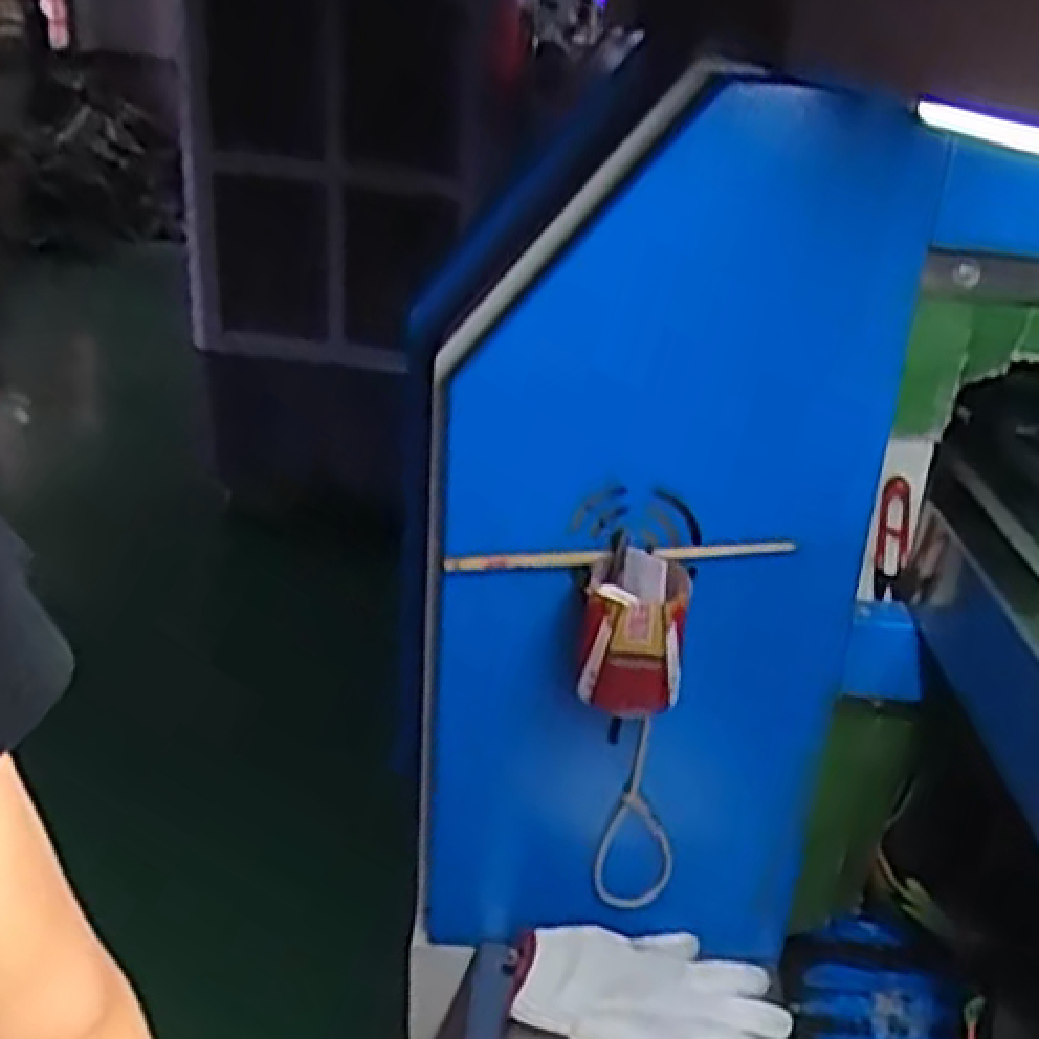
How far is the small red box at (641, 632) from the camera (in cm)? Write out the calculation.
Endpoints: (642, 548), (621, 720)
True size ≈ 11.1 cm
Size in pixels = √((642 - 621)² + (720 - 548)²) = 173 px
Focal length ≈ 1200 px
Depth = focal length · true size / size in pixels = 1200 · 11.1 / 173 = 77.0 cm
